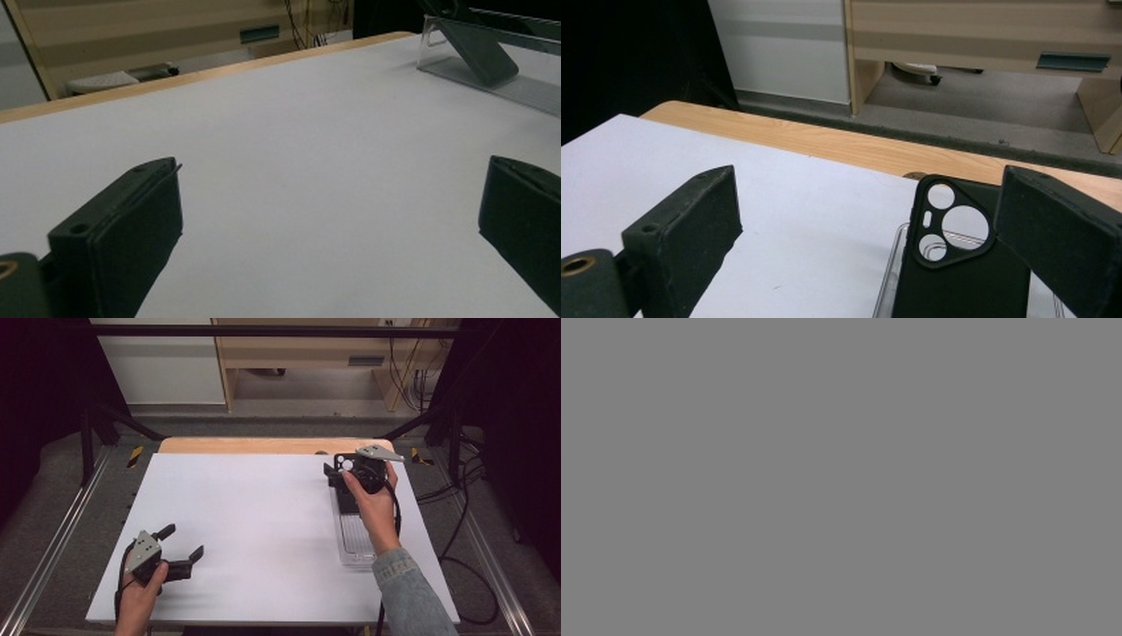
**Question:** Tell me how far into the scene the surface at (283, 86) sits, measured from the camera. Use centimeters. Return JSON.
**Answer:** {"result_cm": 41.0}

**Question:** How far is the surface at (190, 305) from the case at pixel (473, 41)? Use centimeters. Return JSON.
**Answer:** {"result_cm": 40.6}

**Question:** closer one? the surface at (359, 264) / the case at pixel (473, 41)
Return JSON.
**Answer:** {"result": "surface at (359, 264)"}

